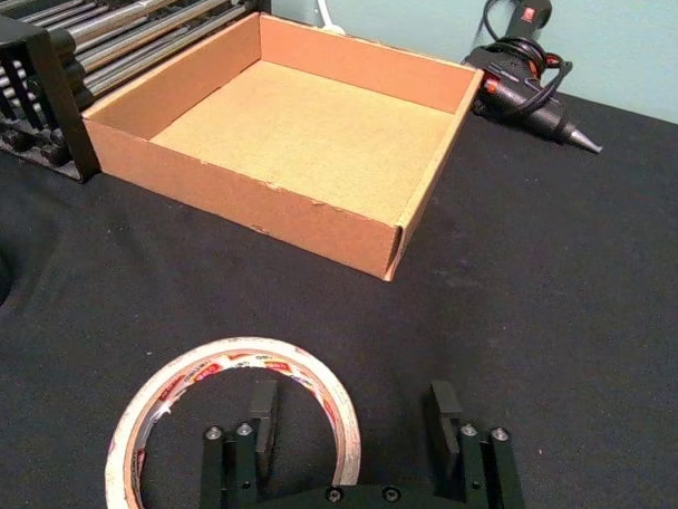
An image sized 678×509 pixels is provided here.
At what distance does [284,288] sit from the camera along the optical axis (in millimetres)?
226

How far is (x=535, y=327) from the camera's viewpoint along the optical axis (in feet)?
0.72

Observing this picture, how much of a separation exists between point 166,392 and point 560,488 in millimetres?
161

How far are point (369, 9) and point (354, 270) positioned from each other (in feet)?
1.08

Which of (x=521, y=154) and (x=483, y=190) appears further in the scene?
(x=521, y=154)

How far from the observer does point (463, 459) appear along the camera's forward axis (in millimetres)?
148

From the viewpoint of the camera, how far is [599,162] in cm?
32.7

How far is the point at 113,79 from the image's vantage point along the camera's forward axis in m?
0.27

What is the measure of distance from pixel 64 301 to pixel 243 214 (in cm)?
9.9

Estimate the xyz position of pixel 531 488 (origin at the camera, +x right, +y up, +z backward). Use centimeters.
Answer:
(7.5, -9.1, -16.7)

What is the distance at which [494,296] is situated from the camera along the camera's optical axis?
0.23m

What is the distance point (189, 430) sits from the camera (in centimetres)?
17.4

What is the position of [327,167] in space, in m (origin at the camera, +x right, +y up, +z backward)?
(-0.008, 0.058, -0.297)

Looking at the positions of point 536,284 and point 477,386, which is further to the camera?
point 536,284

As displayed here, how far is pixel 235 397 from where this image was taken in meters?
0.18

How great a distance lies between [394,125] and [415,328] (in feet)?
0.60

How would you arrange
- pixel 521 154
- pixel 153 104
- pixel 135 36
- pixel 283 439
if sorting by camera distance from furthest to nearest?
pixel 521 154 → pixel 153 104 → pixel 135 36 → pixel 283 439

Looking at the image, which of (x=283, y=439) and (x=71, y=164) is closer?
(x=283, y=439)

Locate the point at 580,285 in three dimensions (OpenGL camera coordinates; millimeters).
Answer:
(133, -17, -241)

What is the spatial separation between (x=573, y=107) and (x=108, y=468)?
42.1 centimetres

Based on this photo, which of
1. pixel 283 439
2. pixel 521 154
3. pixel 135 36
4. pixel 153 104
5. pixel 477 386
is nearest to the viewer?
pixel 283 439

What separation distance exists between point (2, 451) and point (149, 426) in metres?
0.05

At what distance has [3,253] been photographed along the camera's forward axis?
0.752ft
